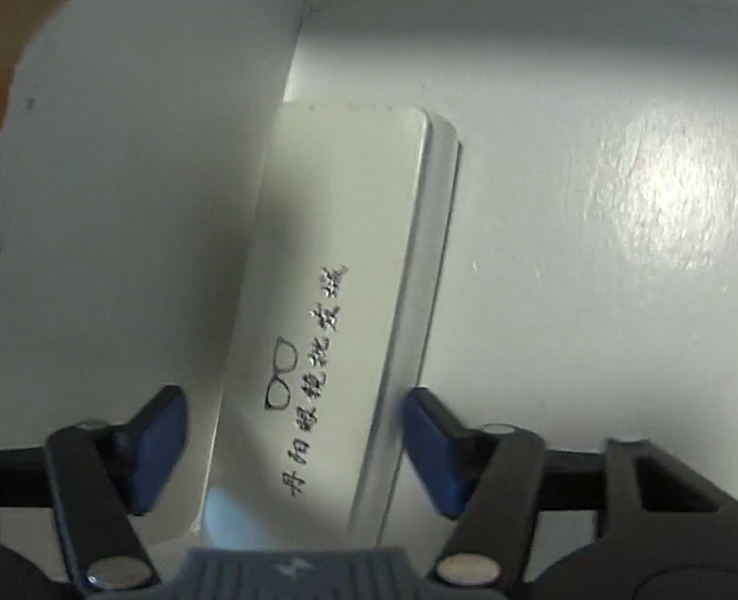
the spot at pixel [509, 432] or the spot at pixel [333, 248] nearer to camera spot at pixel [509, 432]
the spot at pixel [461, 133] or the spot at pixel [135, 440] nearer to camera spot at pixel [135, 440]
the spot at pixel [224, 351] or the spot at pixel [387, 130] nearer to camera spot at pixel [387, 130]
Compute the depth of the spot at pixel [485, 360] in camera coordinates. Report lengths in inches. No need to be exact. Number only. 7
Distance between the spot at pixel [461, 133] and the spot at pixel [333, 248] please
Report lengths in inches. No need to be exact. Number only. 2
Tell me how far it is between the spot at pixel [387, 130] and the spot at pixel [135, 440]. Report lengths in inches. No need to be exact. Number only. 4
